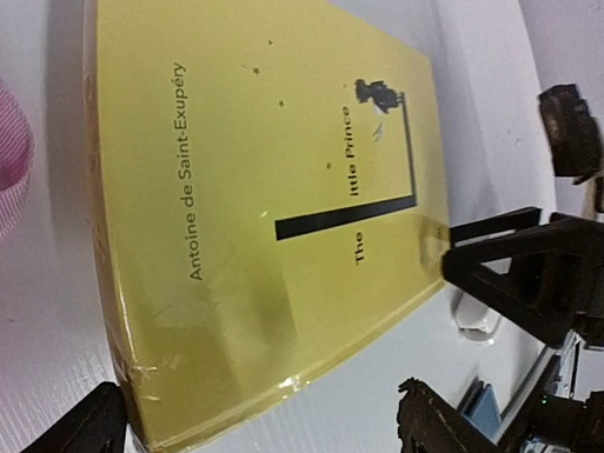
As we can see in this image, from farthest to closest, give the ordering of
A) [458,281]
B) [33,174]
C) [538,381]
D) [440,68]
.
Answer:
[538,381] → [440,68] → [458,281] → [33,174]

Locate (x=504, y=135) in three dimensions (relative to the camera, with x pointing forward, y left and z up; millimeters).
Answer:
(345, -195, 83)

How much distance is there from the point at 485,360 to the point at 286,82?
32.1 cm

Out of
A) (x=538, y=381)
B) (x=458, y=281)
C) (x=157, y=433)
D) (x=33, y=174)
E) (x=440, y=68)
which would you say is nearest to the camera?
(x=157, y=433)

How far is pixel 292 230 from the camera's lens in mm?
131

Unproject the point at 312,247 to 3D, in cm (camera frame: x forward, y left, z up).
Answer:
(13.8, -0.4, -0.7)

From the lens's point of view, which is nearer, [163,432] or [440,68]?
[163,432]

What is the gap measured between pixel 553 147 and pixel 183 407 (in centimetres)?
23.5

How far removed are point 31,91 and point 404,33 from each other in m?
0.22

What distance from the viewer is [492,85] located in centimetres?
33.2

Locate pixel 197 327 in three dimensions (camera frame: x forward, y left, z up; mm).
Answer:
(102, 28, -27)

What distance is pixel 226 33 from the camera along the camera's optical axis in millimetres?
110

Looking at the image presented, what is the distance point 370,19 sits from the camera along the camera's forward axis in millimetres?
218

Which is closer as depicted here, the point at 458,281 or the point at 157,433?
the point at 157,433

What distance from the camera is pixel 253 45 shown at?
0.12m

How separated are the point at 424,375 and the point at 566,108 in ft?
0.65

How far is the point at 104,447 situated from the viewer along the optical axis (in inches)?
3.01

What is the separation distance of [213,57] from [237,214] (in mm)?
46

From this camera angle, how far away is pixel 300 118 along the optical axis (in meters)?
0.13

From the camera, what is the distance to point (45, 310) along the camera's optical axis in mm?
117

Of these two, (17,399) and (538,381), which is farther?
(538,381)

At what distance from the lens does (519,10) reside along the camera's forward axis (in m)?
0.41

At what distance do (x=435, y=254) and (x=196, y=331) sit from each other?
157mm
